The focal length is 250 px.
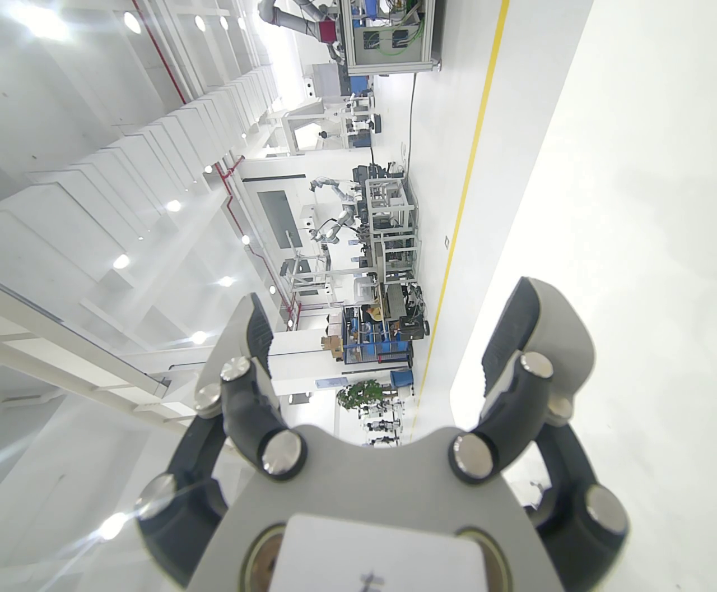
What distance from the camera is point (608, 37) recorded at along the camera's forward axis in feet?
0.689

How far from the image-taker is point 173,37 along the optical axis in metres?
3.605

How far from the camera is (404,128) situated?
4131 mm

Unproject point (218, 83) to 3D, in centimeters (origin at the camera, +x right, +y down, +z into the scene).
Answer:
(-296.3, -354.7, 458.1)

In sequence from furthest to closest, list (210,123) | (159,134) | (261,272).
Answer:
1. (261,272)
2. (210,123)
3. (159,134)

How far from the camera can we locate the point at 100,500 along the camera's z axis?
3295 mm

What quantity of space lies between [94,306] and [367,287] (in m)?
3.438

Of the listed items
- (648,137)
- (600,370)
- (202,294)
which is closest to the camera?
(648,137)

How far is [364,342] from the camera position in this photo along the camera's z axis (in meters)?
5.568

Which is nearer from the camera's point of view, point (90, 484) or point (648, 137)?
point (648, 137)

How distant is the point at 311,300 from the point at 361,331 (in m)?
1.973

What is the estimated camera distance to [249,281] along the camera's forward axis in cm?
591.8

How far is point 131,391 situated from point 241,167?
4949 mm

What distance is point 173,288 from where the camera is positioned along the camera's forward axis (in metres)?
3.999

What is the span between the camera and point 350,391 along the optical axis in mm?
5915

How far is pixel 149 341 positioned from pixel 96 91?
3249 millimetres

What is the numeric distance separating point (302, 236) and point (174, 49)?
3.845 metres

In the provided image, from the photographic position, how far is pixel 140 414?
372.9cm

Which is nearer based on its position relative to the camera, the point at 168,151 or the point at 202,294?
the point at 168,151

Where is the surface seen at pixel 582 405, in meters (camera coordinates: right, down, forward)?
(0.226, 0.143, 0.278)

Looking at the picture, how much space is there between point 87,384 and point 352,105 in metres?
7.277

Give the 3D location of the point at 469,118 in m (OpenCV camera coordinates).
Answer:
(0.740, -1.312, 2.057)

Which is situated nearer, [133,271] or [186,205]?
[133,271]
